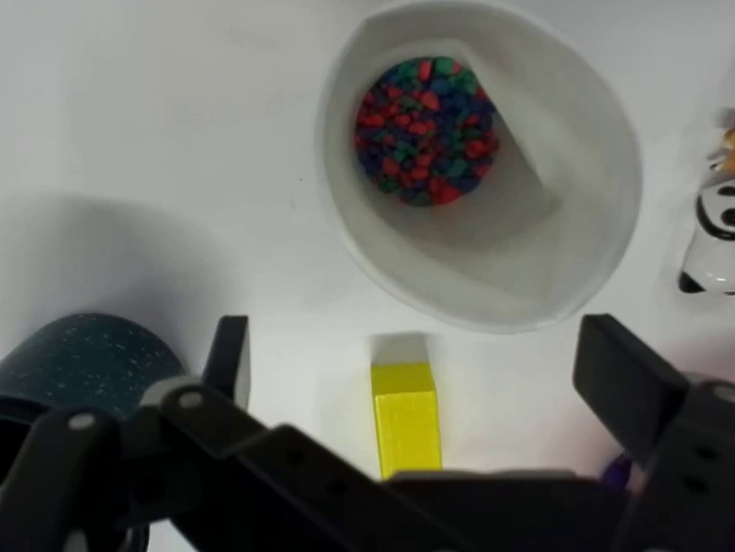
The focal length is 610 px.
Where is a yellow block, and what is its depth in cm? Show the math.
Position in the image: (408, 427)
Edges: (376, 422), (437, 415)
Size in pixels = sqrt((437 - 376)^2 + (422 - 415)^2) = 61 px
Physical size ≈ 2.8 cm
Depth = focal length * physical size / size in pixels = 610 * 2.8 / 61 = 28.0 cm
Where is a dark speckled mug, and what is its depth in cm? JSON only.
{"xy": [88, 360], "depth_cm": 26.3}
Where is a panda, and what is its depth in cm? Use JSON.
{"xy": [722, 235], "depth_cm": 25.3}
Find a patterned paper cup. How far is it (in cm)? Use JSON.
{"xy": [585, 169], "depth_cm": 19.2}
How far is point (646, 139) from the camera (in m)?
0.258
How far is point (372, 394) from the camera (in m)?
0.279
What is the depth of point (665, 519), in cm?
7.4
